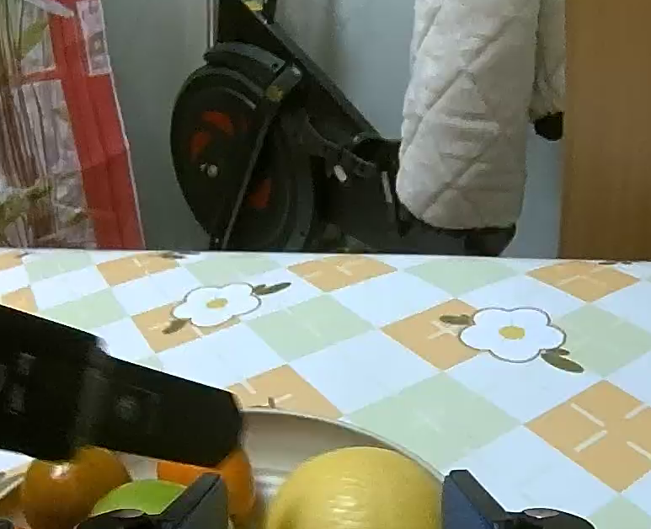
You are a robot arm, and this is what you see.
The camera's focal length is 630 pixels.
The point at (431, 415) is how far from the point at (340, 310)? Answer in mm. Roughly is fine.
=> 110 mm
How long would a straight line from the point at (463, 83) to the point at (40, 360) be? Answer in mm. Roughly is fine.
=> 666 mm
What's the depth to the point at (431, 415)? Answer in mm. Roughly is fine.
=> 271 mm
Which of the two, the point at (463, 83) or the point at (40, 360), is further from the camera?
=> the point at (463, 83)
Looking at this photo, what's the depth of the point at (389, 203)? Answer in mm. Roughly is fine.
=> 1017 mm
